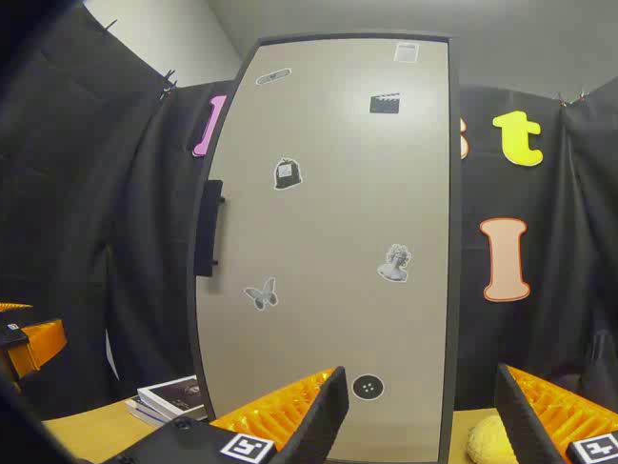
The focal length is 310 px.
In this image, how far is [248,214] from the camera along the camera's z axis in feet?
1.44

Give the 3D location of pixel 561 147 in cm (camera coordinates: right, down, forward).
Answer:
(82.1, -35.7, 73.0)

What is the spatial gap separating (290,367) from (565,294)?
826 millimetres

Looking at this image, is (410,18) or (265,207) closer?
(265,207)

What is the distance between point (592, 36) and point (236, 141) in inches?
96.27

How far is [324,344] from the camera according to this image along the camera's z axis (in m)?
0.38

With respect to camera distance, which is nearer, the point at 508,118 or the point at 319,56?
the point at 319,56

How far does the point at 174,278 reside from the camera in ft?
3.41

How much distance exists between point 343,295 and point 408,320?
0.296 ft

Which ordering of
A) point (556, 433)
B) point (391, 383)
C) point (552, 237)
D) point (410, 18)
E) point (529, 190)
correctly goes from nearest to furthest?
point (556, 433) → point (391, 383) → point (552, 237) → point (529, 190) → point (410, 18)

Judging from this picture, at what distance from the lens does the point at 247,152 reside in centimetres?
46.1

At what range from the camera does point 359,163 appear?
401mm

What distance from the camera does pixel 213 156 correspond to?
0.48m

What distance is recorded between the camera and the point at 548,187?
2.620 ft

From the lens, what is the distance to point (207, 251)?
426 millimetres

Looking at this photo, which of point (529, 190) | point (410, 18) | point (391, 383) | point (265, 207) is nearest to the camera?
point (391, 383)

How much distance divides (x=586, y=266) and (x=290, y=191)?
2.637 ft

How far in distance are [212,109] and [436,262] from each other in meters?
1.23

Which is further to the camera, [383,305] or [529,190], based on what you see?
[529,190]

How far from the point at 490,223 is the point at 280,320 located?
793 millimetres

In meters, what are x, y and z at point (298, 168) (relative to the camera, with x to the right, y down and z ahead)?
(-0.019, -0.101, 0.428)

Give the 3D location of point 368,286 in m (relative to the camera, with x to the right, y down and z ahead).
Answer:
(0.072, 0.077, 0.369)

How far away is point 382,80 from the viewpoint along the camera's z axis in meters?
0.42
